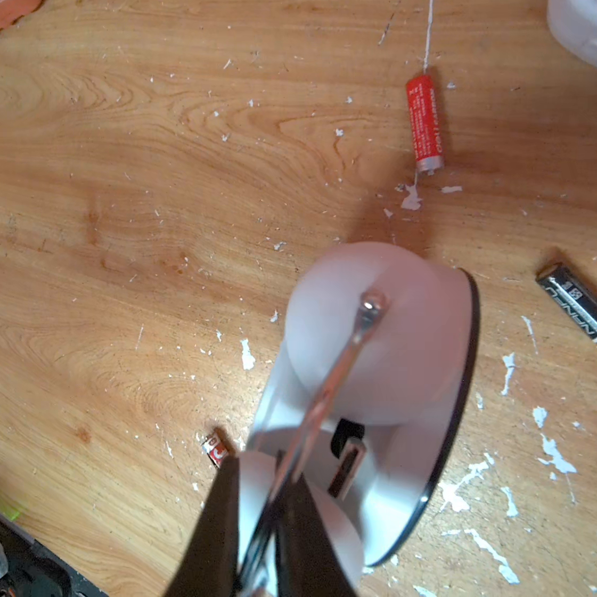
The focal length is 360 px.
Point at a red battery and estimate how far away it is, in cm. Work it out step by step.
Location: (422, 98)
Endpoints: (419, 76), (431, 172)
Span in pixels = sqrt((431 - 419)**2 + (172 - 76)**2) = 97 px
Real span ~ 4.9 cm
Depth = focal length * real span / span in pixels = 360 * 4.9 / 97 = 18.2 cm
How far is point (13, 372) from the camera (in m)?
0.341
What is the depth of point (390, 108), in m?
0.209
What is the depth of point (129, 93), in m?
0.282
